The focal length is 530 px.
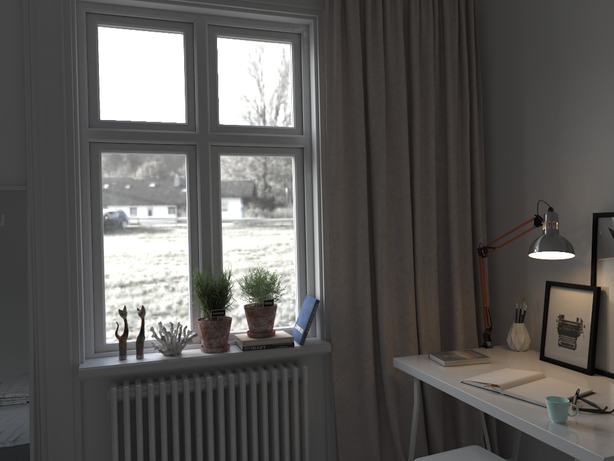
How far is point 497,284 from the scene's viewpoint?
2.70 meters

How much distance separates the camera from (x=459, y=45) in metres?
2.70

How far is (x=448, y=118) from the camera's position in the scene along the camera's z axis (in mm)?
2608

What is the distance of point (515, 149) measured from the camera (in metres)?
2.55

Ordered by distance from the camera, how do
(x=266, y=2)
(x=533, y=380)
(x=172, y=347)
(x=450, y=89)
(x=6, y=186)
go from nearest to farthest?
(x=533, y=380), (x=6, y=186), (x=172, y=347), (x=266, y=2), (x=450, y=89)

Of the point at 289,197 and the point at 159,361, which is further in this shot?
the point at 289,197

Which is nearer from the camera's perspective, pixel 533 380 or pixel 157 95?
pixel 533 380

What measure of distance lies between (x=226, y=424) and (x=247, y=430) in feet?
0.33

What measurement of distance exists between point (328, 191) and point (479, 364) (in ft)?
3.26

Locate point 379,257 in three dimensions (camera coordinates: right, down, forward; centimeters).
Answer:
(34, 13, 246)

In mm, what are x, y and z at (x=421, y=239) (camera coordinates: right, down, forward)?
(552, 51, 2568)

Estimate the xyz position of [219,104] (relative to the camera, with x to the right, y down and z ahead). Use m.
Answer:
(-0.41, -0.59, 2.51)

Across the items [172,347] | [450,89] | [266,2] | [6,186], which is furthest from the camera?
[450,89]

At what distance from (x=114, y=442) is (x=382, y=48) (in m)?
2.07

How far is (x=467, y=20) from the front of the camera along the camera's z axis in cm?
271

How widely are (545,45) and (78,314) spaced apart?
231 cm

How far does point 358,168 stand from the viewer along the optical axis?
2463 mm

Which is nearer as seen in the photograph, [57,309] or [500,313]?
[57,309]

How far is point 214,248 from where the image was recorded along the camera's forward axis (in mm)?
2473

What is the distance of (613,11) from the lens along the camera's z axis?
2.03m

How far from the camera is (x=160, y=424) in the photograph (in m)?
2.21

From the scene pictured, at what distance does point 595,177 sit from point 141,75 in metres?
1.97

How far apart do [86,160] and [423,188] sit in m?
1.55
